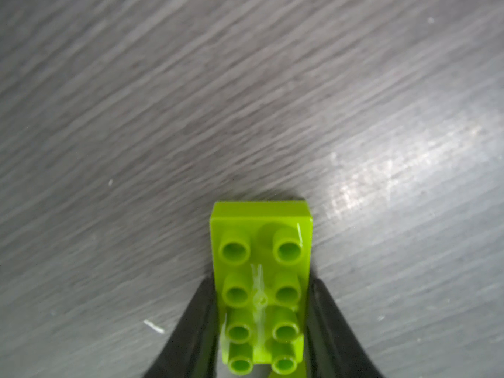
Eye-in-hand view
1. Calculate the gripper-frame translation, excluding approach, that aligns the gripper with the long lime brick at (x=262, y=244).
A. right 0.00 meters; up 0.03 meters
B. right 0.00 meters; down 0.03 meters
A.
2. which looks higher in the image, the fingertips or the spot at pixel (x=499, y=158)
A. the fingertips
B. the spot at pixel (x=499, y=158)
B.
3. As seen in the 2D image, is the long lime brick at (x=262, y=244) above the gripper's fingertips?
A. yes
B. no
A.
